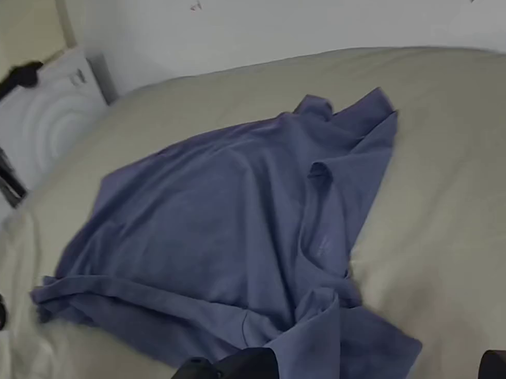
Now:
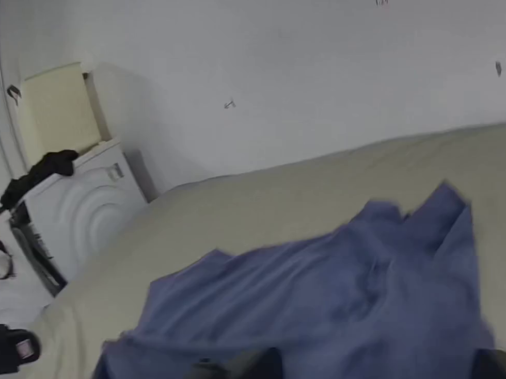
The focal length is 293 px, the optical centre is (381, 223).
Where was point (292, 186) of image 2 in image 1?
[243, 87]
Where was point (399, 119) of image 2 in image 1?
[362, 30]
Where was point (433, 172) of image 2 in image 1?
[375, 81]
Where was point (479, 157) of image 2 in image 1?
[427, 75]
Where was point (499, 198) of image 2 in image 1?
[430, 113]
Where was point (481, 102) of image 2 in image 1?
[448, 25]
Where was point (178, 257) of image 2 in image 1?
[130, 154]
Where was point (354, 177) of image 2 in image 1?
[303, 81]
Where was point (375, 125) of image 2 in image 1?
[336, 33]
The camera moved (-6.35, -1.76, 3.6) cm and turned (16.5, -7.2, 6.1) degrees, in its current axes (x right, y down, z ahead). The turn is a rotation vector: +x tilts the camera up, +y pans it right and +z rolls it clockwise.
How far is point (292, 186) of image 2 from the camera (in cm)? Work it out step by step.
Match in image 1: (243, 87)
Lens distortion: too large to triangulate
Estimated depth ≈ 73.9 cm
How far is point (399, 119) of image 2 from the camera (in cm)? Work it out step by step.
Match in image 1: (362, 30)
Lens distortion: too large to triangulate
Estimated depth ≈ 96.2 cm
